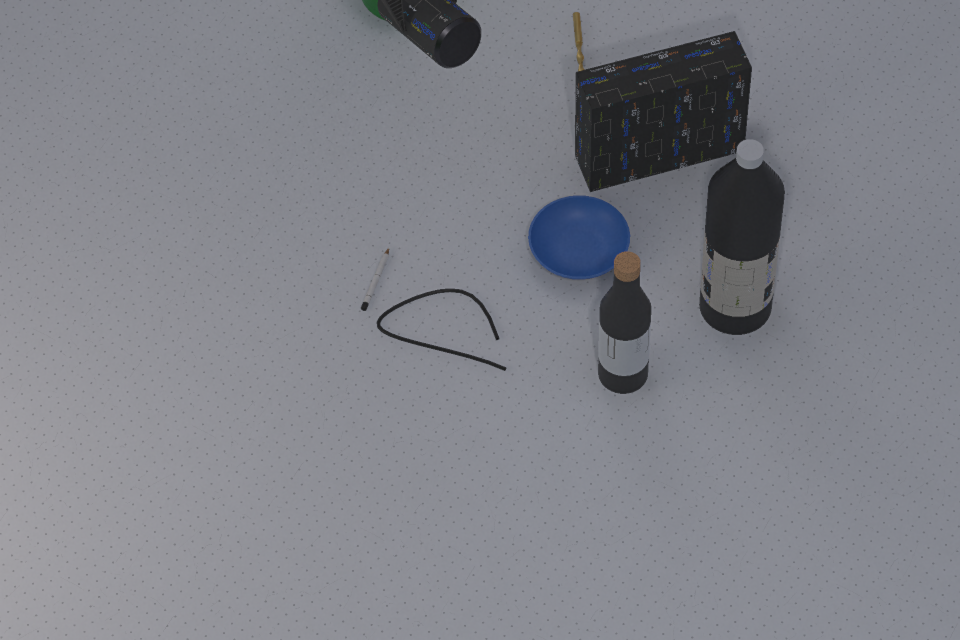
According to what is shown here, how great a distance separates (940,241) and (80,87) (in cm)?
110.9

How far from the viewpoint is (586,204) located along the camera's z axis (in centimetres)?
355.5

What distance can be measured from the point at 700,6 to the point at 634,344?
0.612 m

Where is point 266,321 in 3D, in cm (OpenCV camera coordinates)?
(-25.9, 0.2, 349.2)

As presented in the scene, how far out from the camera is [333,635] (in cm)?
325.3

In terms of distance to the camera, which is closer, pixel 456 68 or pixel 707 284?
pixel 707 284

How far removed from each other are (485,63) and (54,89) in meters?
0.554

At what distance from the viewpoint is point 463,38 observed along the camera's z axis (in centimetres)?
326.4

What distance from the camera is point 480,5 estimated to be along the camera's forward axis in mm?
3760

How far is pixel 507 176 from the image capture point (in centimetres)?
360.6

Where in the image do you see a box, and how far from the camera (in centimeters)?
(661, 110), 349.4 centimeters

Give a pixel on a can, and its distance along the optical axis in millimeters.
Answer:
[439, 30], 3246 millimeters

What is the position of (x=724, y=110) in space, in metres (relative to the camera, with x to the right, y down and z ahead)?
(0.300, -0.257, 3.534)

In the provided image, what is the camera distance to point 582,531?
3321 mm

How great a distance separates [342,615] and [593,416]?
0.391 meters

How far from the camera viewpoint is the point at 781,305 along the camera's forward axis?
349.0 cm

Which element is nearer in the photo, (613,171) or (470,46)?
(470,46)

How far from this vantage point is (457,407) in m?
3.418
